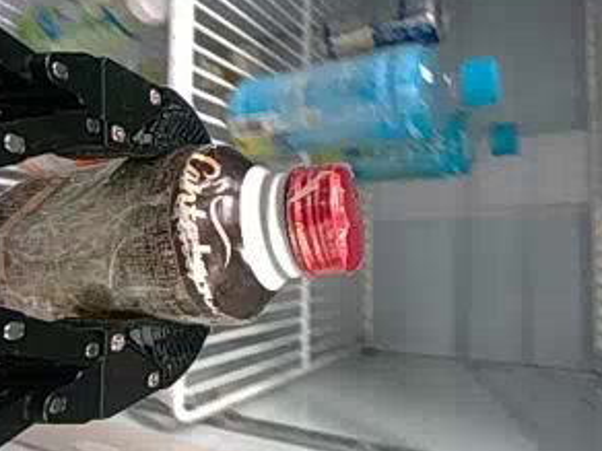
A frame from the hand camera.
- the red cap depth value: 14cm
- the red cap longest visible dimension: 4cm
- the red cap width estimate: 2cm
